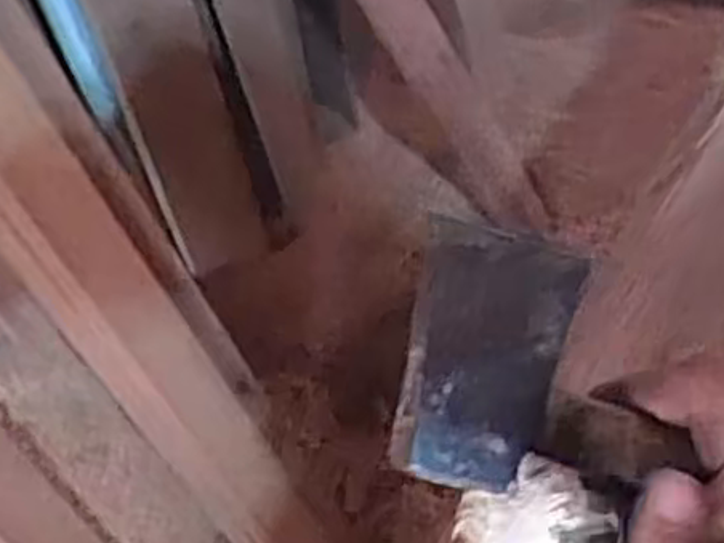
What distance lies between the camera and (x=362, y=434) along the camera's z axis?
1337 mm

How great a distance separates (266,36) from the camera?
1.505 m

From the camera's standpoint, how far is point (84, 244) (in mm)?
825

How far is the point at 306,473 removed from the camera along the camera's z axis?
4.373 feet

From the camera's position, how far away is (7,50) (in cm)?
73.3

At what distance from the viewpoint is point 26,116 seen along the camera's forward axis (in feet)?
2.464

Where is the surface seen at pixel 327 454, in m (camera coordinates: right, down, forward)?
(-0.039, 0.226, 1.334)

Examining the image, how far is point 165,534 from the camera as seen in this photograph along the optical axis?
45.07 inches

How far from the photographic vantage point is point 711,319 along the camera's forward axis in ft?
2.739

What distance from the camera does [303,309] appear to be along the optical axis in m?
1.406
